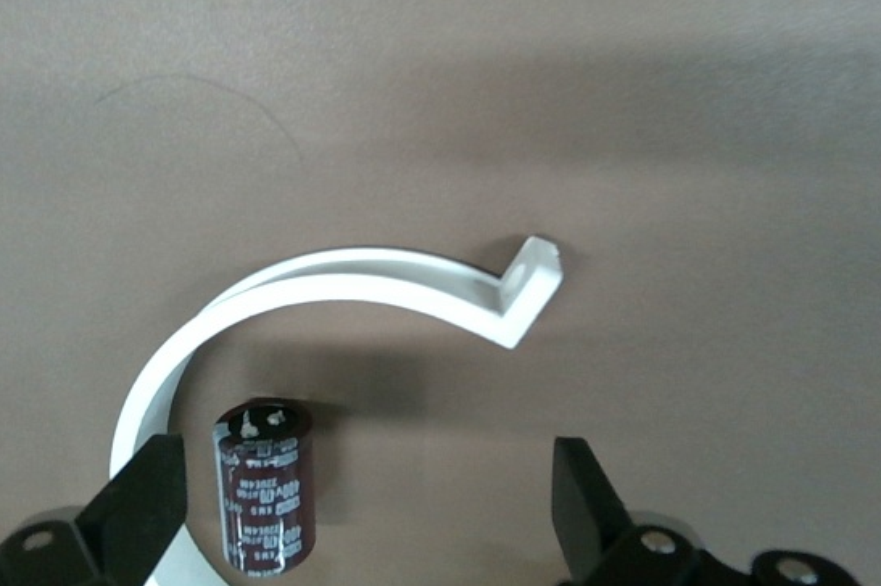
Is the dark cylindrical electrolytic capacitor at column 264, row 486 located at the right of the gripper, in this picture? No.
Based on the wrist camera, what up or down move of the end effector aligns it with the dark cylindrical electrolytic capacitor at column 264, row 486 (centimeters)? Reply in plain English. Moving 1.4 cm down aligns it.
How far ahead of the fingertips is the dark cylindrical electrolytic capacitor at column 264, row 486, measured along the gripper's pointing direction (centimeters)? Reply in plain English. That'd be 1.8 cm.
